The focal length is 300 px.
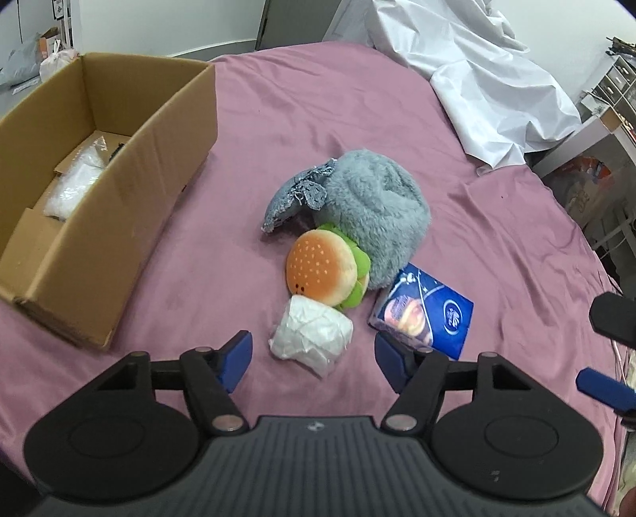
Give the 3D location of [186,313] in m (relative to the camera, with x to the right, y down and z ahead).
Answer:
(-0.083, 0.031, 0.177)

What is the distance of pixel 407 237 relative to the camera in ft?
0.592

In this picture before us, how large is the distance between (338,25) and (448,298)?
0.763 meters

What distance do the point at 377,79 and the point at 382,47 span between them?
173mm

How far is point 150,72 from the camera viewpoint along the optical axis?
0.171 metres

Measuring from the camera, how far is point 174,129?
15.2 centimetres

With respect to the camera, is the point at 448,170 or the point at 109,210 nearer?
the point at 109,210

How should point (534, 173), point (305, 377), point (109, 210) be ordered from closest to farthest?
point (109, 210) → point (305, 377) → point (534, 173)

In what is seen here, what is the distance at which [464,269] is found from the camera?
245 mm

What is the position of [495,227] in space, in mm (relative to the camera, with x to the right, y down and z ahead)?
(202, -42, 285)

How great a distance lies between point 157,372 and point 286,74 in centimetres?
39.4

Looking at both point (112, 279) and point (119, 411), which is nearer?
point (119, 411)

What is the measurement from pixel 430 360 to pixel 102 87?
316 millimetres

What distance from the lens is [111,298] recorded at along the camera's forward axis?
0.136m

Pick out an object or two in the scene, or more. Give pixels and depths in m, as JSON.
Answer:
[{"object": "pink bed", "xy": [497, 239], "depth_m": 0.279}, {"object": "white bag", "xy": [74, 183], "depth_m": 0.157}, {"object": "grey plush", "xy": [378, 211], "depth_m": 0.170}, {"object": "white sheet", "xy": [469, 76], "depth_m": 0.463}, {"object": "white wad", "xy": [311, 337], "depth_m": 0.151}, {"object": "burger", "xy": [324, 269], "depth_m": 0.171}]

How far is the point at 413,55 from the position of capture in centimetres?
45.2

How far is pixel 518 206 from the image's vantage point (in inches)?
13.38

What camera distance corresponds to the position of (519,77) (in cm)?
43.7
